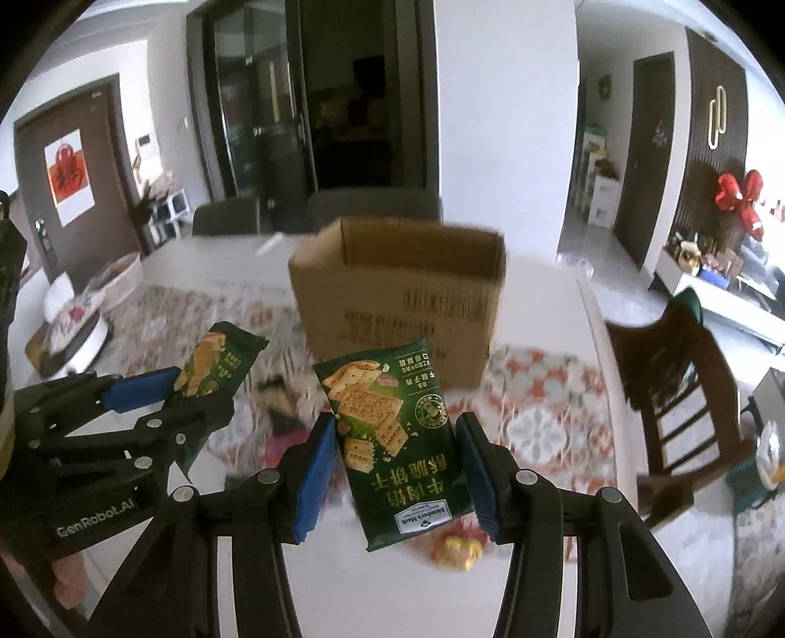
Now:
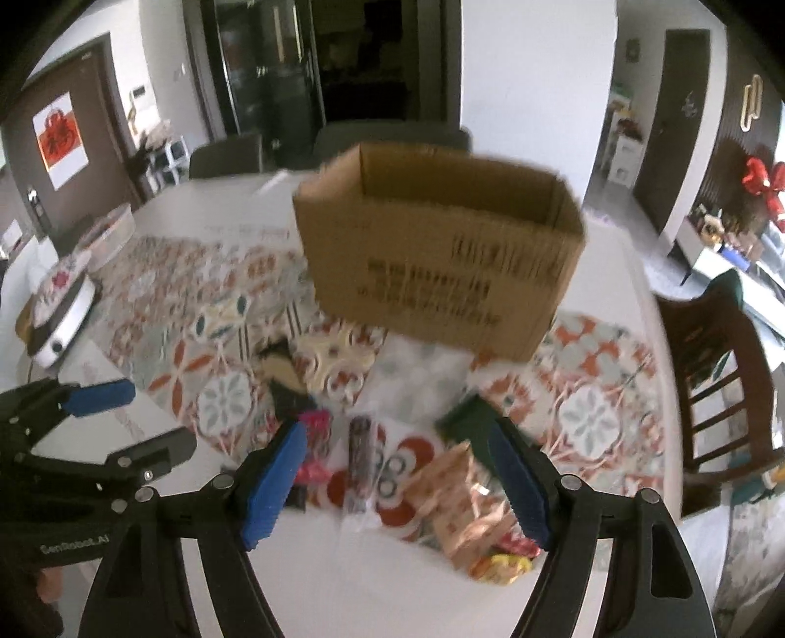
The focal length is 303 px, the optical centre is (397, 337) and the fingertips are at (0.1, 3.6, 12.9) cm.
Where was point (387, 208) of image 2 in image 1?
[358, 271]
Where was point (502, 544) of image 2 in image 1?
[454, 529]
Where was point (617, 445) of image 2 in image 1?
[564, 452]
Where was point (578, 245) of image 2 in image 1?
[495, 288]
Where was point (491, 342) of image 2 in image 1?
[444, 373]
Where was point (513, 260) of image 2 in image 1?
[448, 306]
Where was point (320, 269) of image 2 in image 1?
[309, 320]
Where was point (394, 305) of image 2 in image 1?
[365, 345]
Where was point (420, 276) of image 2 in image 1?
[383, 322]
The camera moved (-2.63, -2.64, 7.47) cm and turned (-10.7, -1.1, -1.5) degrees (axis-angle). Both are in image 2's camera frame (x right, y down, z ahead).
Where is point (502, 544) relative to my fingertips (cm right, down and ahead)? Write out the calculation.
Same point in image 1: (454, 529)
Lens distortion: too large to triangulate
Depth ≈ 17.5 cm
Right of the camera ≈ 7.7 cm
Down from the camera ≈ 15.3 cm
Offset = (right, down, depth) - fingertips = (7.7, 15.3, 17.5) - (0.1, 3.6, 12.9) = (7.6, 11.7, 4.6) cm
Would the fingertips close on that exact spot? no
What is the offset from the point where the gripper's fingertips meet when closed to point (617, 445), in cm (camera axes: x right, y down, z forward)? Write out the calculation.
Same point in image 1: (564, 452)
Lens distortion: too large to triangulate
Depth ≈ 22.5 cm
Right of the camera ≈ 21.6 cm
Down from the camera ≈ 10.5 cm
Offset = (right, down, depth) - fingertips = (21.6, 10.5, 22.5) - (0.1, 3.6, 12.9) = (21.5, 6.9, 9.6) cm
Would the fingertips close on that exact spot? no
